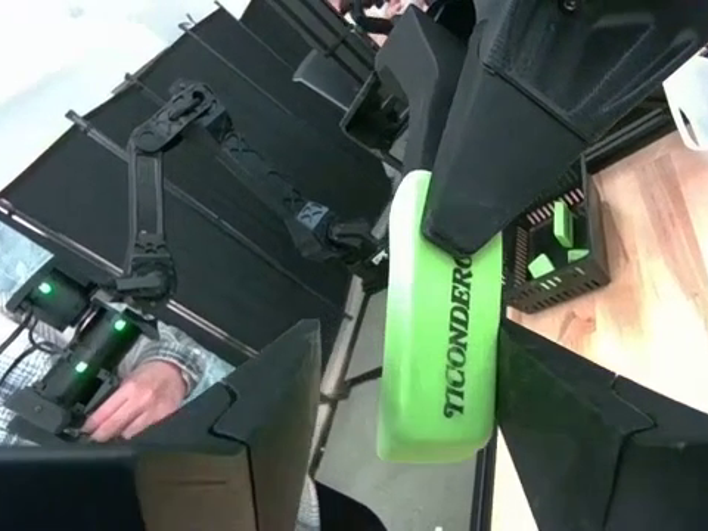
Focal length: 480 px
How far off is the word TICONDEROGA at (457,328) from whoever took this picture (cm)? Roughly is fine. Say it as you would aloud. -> Nine centimetres.
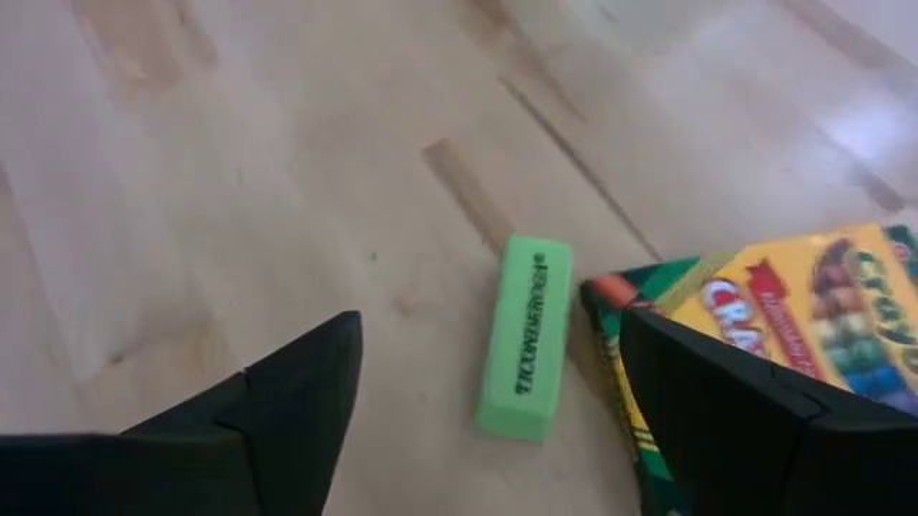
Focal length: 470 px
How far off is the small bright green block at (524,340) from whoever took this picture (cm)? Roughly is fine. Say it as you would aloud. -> Fourteen centimetres.
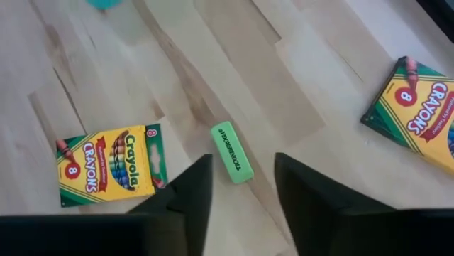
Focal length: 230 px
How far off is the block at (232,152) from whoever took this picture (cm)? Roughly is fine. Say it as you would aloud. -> Twenty-two centimetres.
